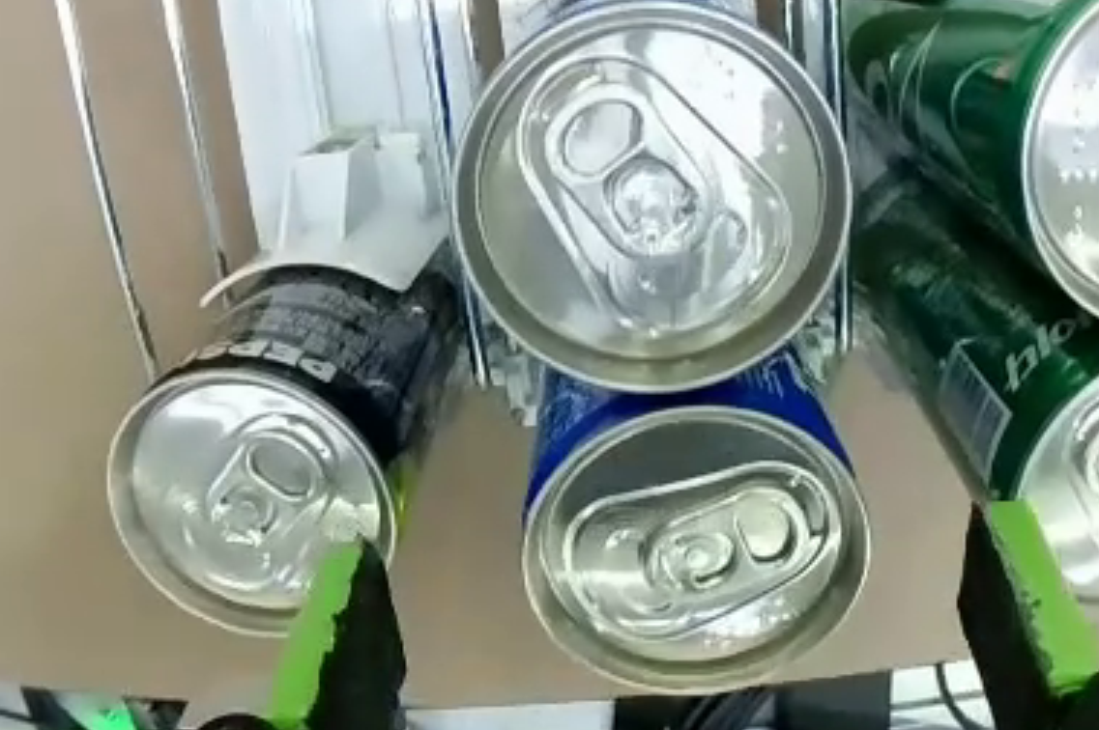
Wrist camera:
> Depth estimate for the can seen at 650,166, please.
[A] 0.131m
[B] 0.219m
[A]
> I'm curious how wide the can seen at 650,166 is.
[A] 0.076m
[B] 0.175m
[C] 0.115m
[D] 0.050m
[D]
